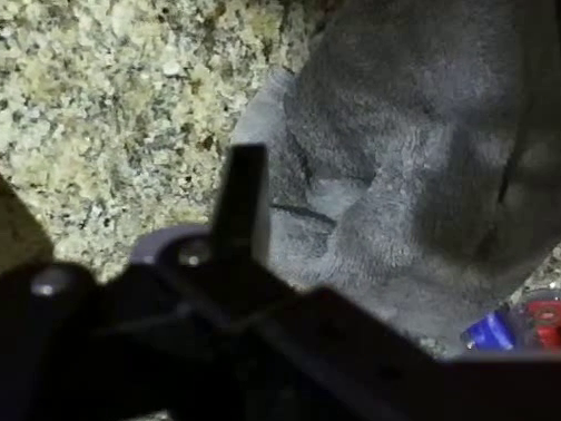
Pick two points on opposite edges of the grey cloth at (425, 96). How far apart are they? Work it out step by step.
Real size ≈ 17.2 cm
Edge pixels: (343, 6), (557, 241)
Apparent size = sqrt((557 - 343)^2 + (241 - 6)^2) = 318 px
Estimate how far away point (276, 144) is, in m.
0.452
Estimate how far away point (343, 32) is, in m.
0.400
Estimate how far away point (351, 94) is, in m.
0.397
